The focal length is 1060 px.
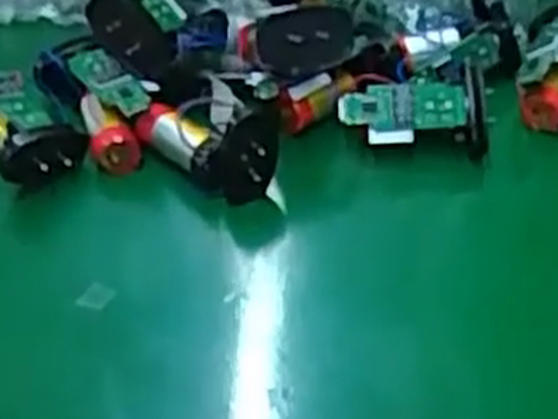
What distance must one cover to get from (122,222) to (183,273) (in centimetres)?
4.3

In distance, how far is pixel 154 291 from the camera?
1.143 feet

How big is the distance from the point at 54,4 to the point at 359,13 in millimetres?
127

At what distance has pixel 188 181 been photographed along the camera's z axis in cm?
37.7

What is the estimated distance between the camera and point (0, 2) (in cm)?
43.9

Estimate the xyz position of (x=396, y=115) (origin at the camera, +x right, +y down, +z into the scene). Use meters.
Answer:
(0.041, -0.032, 0.369)

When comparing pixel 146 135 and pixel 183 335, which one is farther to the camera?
pixel 146 135

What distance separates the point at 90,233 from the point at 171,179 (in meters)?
0.035

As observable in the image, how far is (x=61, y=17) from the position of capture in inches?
17.41

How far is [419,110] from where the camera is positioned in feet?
1.211

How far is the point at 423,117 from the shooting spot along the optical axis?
1.214 feet

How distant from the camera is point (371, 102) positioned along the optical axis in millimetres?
369

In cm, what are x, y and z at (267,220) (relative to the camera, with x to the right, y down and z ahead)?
(-0.4, 0.4, 38.5)

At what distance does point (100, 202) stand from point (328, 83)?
0.093m

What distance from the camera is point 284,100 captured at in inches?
15.01

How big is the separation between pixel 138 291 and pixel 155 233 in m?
0.030

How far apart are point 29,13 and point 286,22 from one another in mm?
134

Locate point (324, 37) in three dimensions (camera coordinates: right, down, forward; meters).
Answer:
(0.015, -0.057, 0.357)

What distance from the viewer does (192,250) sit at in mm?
361
